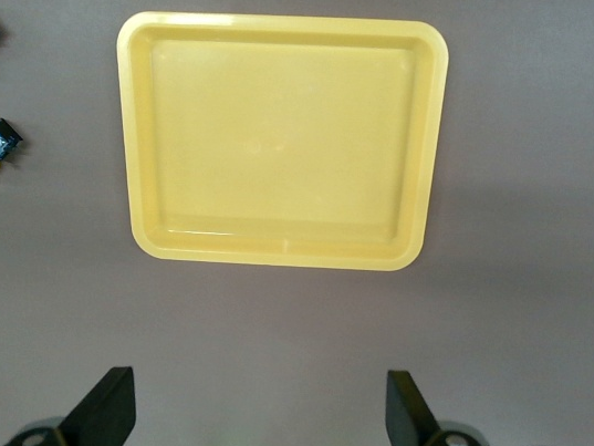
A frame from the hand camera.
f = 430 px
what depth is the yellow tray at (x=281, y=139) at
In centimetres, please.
Close to 48.1 centimetres.
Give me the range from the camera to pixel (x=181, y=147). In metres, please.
About 0.488 metres from the camera.
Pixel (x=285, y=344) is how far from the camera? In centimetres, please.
56.2 centimetres from the camera.
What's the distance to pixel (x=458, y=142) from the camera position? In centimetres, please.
I'd estimate 47.4 centimetres.
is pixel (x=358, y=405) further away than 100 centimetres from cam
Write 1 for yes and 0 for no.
0
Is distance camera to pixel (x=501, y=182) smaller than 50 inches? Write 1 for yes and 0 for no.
1
